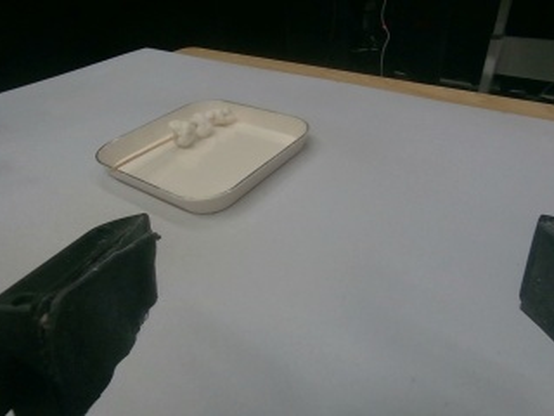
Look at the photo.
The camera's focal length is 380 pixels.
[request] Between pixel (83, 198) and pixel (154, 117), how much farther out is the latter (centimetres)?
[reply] 12.3cm
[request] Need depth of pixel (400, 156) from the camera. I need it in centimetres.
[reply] 32.4cm
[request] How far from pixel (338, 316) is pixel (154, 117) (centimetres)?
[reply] 33.2cm
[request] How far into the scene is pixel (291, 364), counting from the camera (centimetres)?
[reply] 18.1cm
